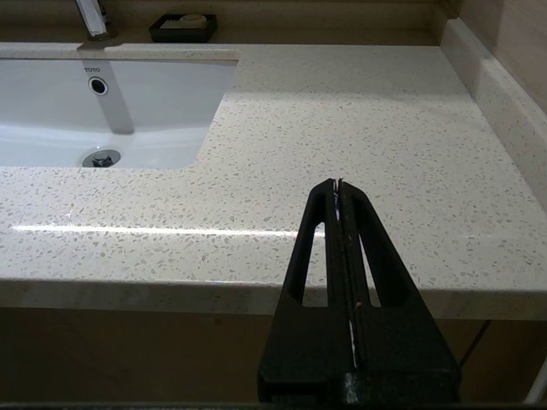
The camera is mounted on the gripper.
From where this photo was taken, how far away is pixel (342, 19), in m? 0.559 metres
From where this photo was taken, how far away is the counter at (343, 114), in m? 0.368 metres
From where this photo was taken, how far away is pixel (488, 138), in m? 0.312 metres
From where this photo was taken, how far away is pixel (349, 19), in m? 0.557 metres
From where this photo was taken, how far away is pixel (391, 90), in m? 0.400 metres
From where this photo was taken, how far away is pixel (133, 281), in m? 0.233 metres
